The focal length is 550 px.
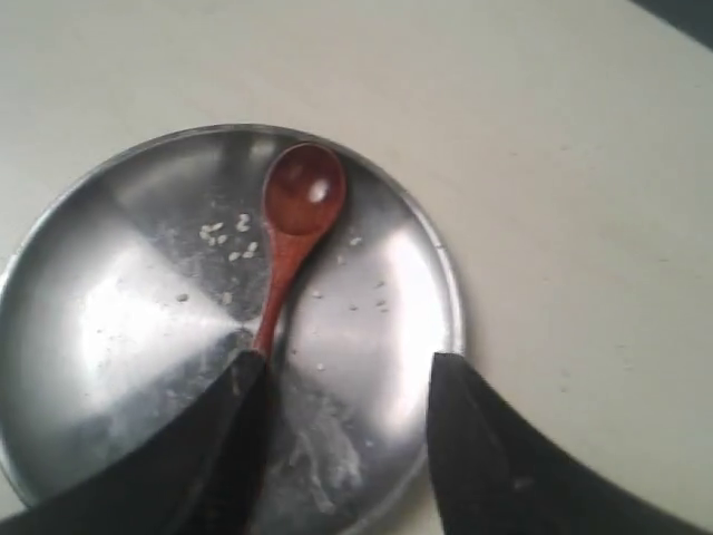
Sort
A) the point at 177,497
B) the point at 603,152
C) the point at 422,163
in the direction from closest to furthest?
the point at 177,497
the point at 422,163
the point at 603,152

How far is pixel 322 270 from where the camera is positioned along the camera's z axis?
10.37 inches

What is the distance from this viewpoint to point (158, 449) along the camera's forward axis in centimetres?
7.8

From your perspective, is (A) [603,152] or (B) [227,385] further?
(A) [603,152]

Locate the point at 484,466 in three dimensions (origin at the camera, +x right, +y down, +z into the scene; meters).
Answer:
(0.019, 0.032, 0.080)

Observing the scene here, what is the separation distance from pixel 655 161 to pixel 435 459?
0.282 meters

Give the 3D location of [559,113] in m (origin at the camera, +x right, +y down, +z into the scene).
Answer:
(0.122, -0.078, 0.328)

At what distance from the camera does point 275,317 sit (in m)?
0.247

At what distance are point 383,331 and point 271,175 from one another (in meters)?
0.094

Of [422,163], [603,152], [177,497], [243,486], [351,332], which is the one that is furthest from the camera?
[603,152]

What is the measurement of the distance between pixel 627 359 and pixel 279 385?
0.171 metres

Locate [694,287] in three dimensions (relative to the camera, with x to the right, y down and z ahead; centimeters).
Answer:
(18.0, 2.3, 29.4)

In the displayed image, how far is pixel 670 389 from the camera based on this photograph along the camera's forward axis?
0.887 ft

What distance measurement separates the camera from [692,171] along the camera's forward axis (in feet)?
1.066

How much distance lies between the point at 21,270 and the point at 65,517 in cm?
20.5

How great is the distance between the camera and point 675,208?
1.025 ft

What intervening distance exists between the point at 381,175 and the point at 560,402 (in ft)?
0.454

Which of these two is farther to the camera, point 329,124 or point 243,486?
point 329,124

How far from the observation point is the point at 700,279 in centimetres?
29.7

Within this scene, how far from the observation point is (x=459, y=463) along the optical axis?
0.094 meters

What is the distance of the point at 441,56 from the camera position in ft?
1.094

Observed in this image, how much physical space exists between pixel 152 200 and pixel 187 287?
4.6cm
